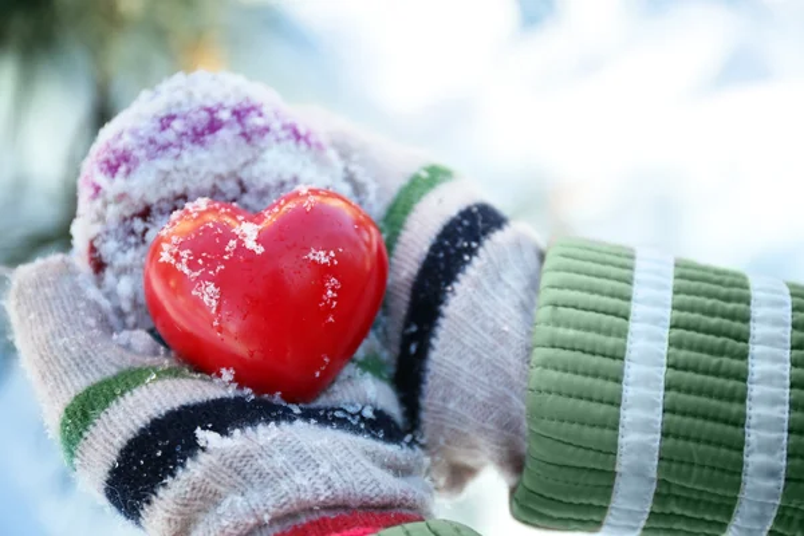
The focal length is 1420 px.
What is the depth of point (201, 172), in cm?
41.7
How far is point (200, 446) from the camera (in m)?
0.380
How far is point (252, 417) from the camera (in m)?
0.388
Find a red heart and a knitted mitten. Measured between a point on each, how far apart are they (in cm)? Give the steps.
Red heart: at (268, 290), depth ≈ 39.1 cm
Knitted mitten: at (450, 306), depth ≈ 42.9 cm
Offset across the image ≈ 5.2 cm
Depth offset = 42.9 − 39.1 = 3.8 cm
Straight-line distance = √(offset across the image² + depth offset²) = √(5.2² + 3.8²) = 6.4 cm
